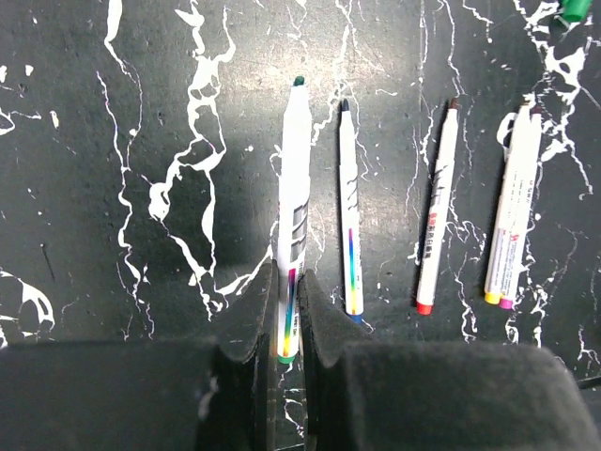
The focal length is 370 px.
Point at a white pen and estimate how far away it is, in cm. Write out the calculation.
Location: (445, 162)
Endpoints: (423, 314), (454, 98)
Span in the image = sqrt((454 - 423)**2 + (314 - 98)**2) = 218 px
True span ~ 13.4 cm
Depth = focal length * true span / span in the image = 370 * 13.4 / 218 = 22.7 cm
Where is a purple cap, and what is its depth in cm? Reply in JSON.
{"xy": [505, 304], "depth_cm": 25.0}
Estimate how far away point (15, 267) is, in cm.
19.5
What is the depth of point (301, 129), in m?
0.110
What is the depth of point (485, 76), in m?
0.217
